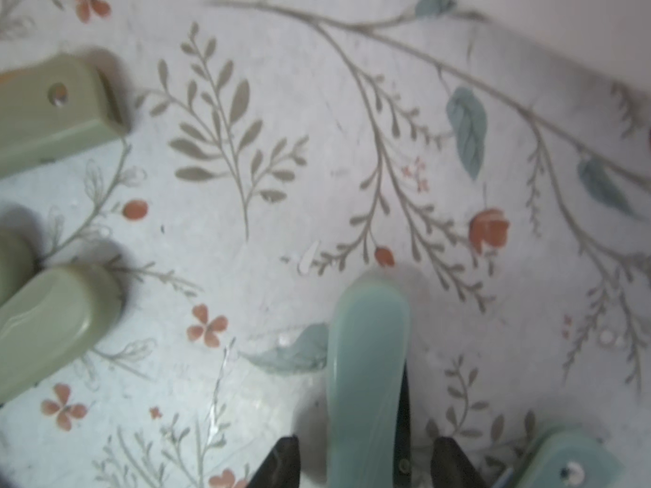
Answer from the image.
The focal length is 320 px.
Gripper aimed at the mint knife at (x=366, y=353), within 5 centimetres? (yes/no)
Yes.
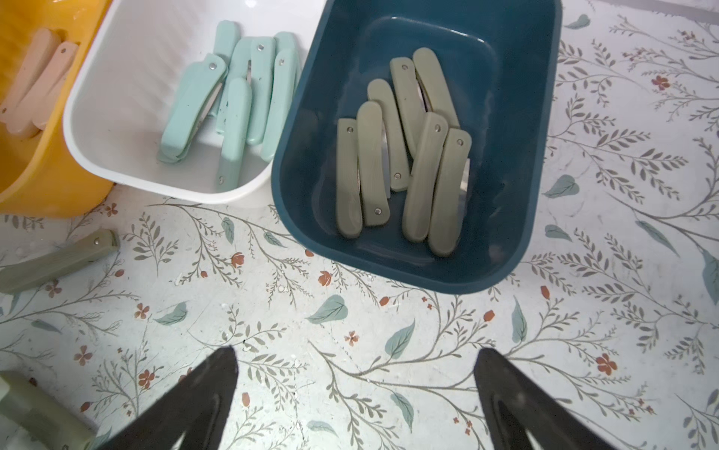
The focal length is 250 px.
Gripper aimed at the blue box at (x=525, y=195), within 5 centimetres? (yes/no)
No.
